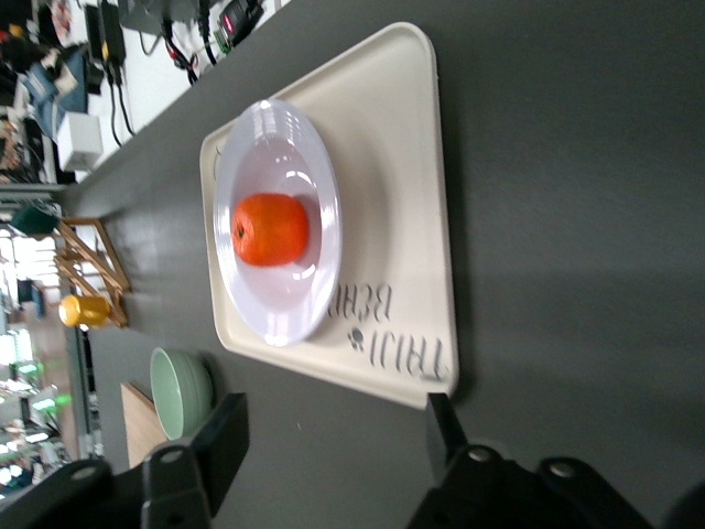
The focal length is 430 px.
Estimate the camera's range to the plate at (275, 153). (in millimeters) 411 mm
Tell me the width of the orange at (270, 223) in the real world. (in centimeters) 6.8 cm
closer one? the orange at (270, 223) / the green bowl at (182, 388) the orange
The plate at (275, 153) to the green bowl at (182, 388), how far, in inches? 13.7 in
